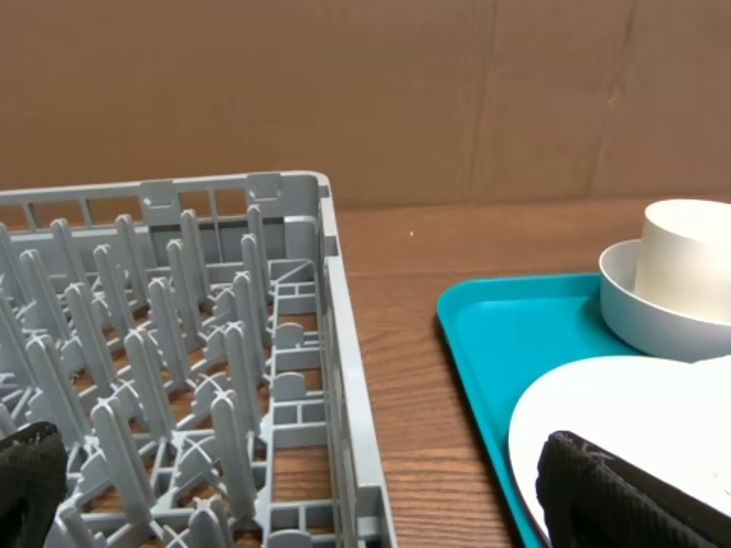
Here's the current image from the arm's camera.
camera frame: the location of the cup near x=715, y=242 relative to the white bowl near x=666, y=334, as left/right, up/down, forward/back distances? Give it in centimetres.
1.8 centimetres right; 5.9 centimetres up; 1.7 centimetres back
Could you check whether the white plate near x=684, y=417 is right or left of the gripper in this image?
right
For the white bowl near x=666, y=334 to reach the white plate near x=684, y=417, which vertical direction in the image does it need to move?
down
